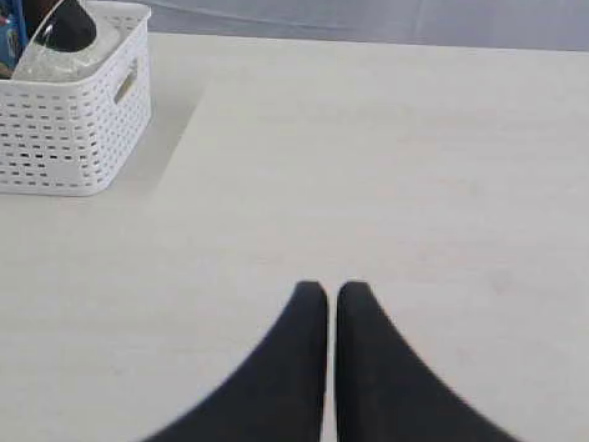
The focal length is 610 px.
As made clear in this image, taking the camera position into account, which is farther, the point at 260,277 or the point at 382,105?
the point at 382,105

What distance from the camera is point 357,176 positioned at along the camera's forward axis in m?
0.458

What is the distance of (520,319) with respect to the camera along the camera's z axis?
0.353 metres

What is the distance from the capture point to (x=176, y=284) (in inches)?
14.57

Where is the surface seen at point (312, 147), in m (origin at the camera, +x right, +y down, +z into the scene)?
(0.014, -0.058, 0.487)

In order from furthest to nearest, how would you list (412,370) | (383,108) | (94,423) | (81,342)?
(383,108)
(81,342)
(94,423)
(412,370)

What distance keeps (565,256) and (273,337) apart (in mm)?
348

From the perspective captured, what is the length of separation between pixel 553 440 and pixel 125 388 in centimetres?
20.6

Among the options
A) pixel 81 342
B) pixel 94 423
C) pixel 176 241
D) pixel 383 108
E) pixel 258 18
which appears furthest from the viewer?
pixel 258 18

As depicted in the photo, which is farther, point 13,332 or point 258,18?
point 258,18

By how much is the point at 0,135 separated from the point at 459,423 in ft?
1.319

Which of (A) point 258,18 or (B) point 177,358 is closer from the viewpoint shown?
(B) point 177,358

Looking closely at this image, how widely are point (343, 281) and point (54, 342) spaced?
0.533 ft

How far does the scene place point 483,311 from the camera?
356mm

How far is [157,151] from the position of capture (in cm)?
48.1

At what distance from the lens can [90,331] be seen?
0.343 m

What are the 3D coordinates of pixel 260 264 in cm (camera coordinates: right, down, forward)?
(-2.1, 2.6, 38.4)

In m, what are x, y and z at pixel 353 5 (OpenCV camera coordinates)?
(0.094, -0.341, 0.949)

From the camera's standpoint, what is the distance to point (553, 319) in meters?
0.353

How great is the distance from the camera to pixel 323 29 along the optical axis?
97.9 centimetres

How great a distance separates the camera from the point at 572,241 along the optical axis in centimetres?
40.5

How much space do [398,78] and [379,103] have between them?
57 mm

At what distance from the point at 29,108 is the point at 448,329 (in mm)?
287
